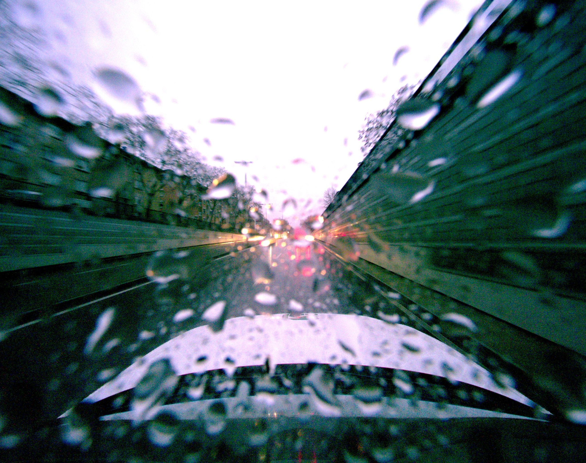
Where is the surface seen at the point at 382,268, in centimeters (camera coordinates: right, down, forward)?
(296, 130, 763)

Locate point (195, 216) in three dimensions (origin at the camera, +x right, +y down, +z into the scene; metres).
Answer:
(-26.95, -3.58, 58.06)

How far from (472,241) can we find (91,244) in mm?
20037

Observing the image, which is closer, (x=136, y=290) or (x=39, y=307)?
(x=39, y=307)

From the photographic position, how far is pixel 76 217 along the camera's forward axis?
13823 millimetres

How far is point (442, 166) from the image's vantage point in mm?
4332

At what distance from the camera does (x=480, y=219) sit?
345 centimetres

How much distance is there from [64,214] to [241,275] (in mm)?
13414

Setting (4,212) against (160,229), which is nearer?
(4,212)

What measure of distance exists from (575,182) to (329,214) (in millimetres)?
18611

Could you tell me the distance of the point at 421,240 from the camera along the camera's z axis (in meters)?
5.11

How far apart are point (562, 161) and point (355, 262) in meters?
7.15

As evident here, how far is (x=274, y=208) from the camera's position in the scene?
39.0 meters

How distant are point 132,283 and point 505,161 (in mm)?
8531

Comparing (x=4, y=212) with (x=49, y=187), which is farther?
(x=49, y=187)

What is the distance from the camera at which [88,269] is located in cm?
1431

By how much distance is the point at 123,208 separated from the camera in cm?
3488

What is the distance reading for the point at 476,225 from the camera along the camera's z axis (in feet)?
11.7

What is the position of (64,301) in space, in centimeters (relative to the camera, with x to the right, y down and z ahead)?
(-478, 145, 451)

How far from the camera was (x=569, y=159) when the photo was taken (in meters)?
2.29

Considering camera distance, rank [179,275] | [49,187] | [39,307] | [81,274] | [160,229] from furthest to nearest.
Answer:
[49,187]
[160,229]
[81,274]
[179,275]
[39,307]

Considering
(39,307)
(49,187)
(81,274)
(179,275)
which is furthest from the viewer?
(49,187)

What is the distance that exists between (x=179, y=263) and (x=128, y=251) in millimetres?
11560
